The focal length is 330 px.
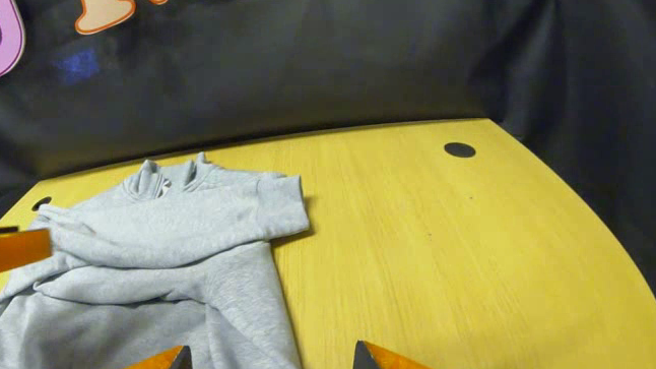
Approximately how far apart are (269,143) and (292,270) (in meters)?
0.34

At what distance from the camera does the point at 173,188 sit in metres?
0.46

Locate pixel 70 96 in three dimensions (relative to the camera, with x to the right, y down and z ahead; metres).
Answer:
(-0.494, -0.221, 0.476)

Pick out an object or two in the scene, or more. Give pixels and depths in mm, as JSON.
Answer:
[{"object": "table", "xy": [481, 247], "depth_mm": 322}]

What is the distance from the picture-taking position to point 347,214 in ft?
1.29

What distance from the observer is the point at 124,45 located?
0.46 metres

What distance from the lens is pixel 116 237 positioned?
0.36 m

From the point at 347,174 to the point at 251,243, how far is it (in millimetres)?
202

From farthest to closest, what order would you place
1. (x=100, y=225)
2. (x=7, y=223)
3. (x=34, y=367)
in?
(x=7, y=223) > (x=100, y=225) > (x=34, y=367)

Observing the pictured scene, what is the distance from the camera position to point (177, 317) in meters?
0.26

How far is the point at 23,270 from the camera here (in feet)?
0.90

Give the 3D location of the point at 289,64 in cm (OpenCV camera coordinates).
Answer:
(-5.9, -24.2, 54.1)

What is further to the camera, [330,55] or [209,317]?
[330,55]

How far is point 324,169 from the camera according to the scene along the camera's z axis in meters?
0.49

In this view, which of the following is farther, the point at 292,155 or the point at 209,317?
the point at 292,155

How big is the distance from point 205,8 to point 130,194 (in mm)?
389

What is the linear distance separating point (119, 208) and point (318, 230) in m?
0.30

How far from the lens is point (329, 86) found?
56.9 centimetres
